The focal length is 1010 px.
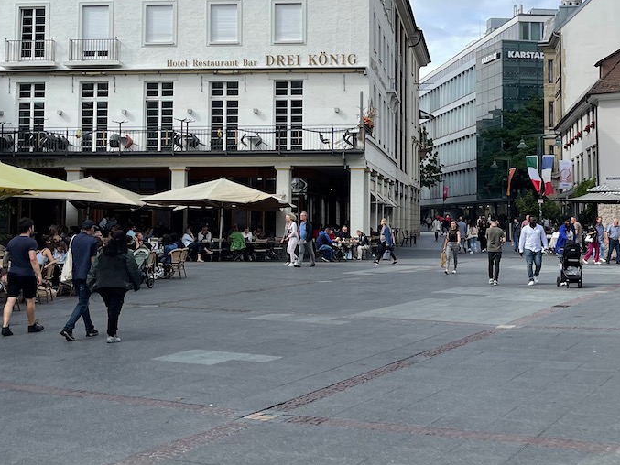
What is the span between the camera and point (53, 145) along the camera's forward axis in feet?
151

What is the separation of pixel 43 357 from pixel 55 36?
3722 cm

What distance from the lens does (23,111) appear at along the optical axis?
47508 mm

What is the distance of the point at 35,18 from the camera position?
157ft

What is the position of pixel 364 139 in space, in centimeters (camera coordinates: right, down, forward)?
(240, -405, 4362)

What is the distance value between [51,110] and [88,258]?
33.8 meters

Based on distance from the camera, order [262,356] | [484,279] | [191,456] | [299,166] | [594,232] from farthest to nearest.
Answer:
[299,166]
[594,232]
[484,279]
[262,356]
[191,456]

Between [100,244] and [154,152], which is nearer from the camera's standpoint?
[100,244]

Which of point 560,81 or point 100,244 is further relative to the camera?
point 560,81

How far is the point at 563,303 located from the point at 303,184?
23656mm

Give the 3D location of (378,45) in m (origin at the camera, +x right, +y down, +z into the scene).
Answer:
(3.46, -9.46, 50.31)

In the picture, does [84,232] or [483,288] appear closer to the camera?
[84,232]

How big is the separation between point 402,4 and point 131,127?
82.9 ft

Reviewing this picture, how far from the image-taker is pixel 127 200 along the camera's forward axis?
100 feet

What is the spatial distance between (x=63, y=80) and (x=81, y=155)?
166 inches

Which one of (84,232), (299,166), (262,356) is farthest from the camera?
(299,166)

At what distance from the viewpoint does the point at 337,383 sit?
10352 millimetres

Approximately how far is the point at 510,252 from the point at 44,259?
33335 millimetres

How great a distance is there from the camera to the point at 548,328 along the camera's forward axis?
1513cm

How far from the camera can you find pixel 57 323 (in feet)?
56.3

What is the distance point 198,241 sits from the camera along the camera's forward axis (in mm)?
38254

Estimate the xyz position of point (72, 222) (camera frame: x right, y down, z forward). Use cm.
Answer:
(-1064, -50, 4687)

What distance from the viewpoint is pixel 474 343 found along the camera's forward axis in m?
13.4
